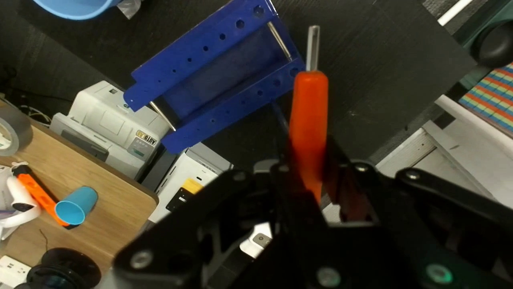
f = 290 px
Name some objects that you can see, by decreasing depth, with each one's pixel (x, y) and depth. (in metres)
white label printer: [99, 121]; 1.337 m
black ladle: [493, 48]; 1.089 m
orange utility knife: [36, 188]; 0.833 m
blue plastic cup: [73, 210]; 0.791 m
grey tape roll: [16, 133]; 0.716 m
blue metal rack: [241, 58]; 0.368 m

